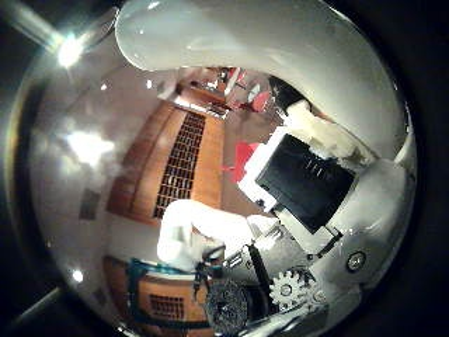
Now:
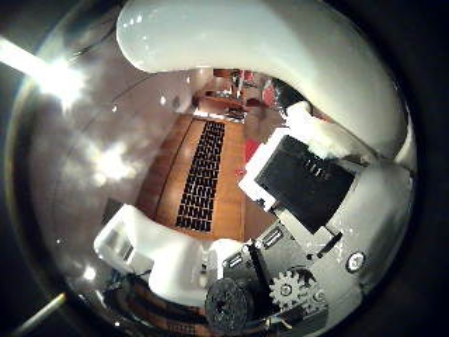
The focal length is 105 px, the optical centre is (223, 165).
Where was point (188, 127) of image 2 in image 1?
[169, 115]
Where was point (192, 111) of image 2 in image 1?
[175, 99]
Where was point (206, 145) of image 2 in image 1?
[186, 136]
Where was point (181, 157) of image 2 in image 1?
[159, 147]
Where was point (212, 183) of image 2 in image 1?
[190, 175]
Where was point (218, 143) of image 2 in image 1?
[197, 136]
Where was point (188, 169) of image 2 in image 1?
[166, 159]
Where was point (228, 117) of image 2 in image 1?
[209, 110]
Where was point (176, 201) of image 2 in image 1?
[153, 192]
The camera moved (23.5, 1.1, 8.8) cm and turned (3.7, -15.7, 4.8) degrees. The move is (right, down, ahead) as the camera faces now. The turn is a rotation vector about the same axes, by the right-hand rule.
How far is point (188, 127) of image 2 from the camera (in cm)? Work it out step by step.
In image 1: (169, 115)
Lens distortion: too large to triangulate
Estimated depth: about 387.4 cm
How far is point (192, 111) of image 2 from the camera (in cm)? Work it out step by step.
In image 1: (175, 99)
Lens distortion: too large to triangulate
Estimated depth: about 443.7 cm
